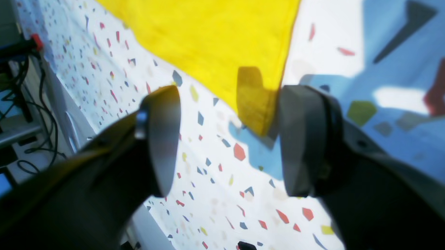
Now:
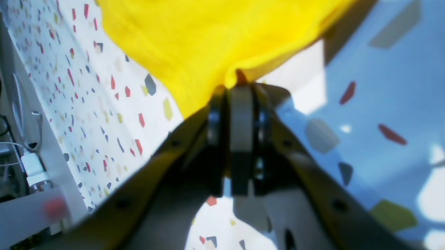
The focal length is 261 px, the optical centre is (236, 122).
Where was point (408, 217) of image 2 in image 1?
[370, 108]
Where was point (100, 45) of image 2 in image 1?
[133, 60]
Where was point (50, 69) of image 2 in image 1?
[96, 96]
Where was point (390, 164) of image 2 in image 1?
[350, 73]
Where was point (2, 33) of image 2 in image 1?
[51, 79]
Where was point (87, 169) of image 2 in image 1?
hidden
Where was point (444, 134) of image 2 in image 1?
[373, 37]
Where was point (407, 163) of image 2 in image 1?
[360, 68]
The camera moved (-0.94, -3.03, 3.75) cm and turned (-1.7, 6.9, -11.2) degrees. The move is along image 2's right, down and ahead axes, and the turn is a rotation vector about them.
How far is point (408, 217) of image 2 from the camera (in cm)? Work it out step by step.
In image 1: (370, 108)
Lens distortion: small
Corrected for the turn = (370, 108) rotated by (1.7, -6.9, 11.2) degrees = (334, 123)
Parallax in y = 123 - 217 = -94 px
Pixels from centre = 123 - 122 = 1 px
Depth = (focal length * move down - pixels from centre * move ahead) / parallax = (261 * (-3.03) - 1 * 3.75) / (-94) = (-790.83 - 3.75) / (-94) = -794.58 / (-94) = 8.5 cm
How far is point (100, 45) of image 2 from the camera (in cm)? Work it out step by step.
In image 1: (133, 60)
Lens distortion: small
Corrected for the turn = (133, 60) rotated by (1.7, -6.9, 11.2) degrees = (110, 25)
Parallax in y = 25 - 45 = -20 px
Pixels from centre = 25 - 122 = -97 px
Depth = (focal length * move down - pixels from centre * move ahead) / parallax = (261 * (-3.03) - (-97) * 3.75) / (-20) = (-790.83 - (-363.75)) / (-20) = -427.08 / (-20) = 21.4 cm
